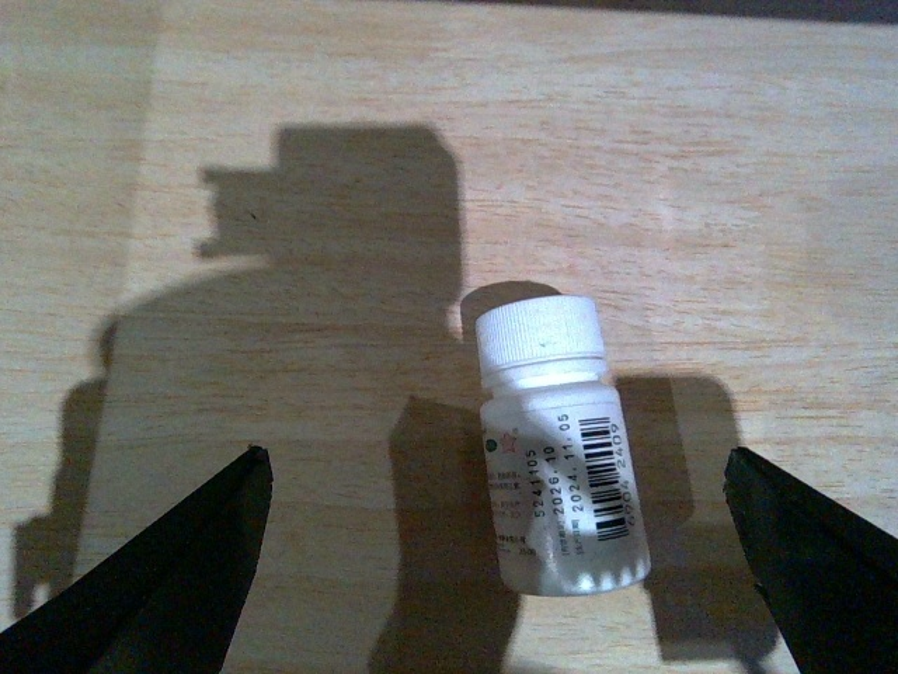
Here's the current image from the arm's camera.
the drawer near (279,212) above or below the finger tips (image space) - Above.
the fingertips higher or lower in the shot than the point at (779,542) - Higher.
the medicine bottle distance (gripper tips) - 1.4 cm.
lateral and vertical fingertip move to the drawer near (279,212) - Left by 5.1 cm and up by 2.7 cm.
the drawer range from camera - 14.3 cm.
